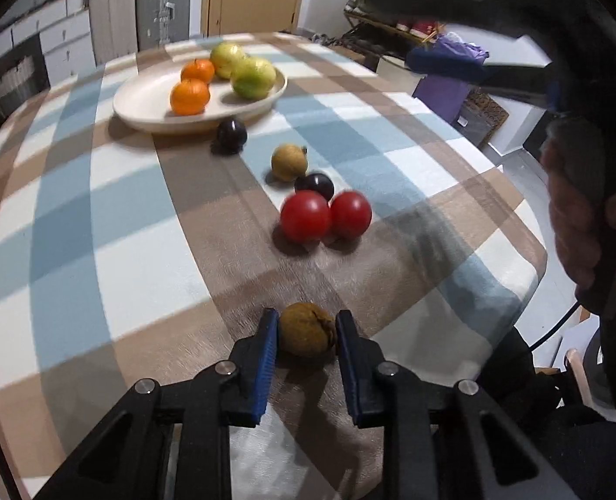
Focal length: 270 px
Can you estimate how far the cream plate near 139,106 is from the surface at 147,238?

188 millimetres

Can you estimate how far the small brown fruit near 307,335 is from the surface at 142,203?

149 millimetres

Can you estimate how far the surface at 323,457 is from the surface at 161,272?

136 millimetres

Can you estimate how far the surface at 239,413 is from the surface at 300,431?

69 millimetres

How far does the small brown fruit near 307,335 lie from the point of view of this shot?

109 millimetres

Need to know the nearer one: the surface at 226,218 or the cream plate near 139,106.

the surface at 226,218

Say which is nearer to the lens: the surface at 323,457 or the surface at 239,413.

the surface at 239,413

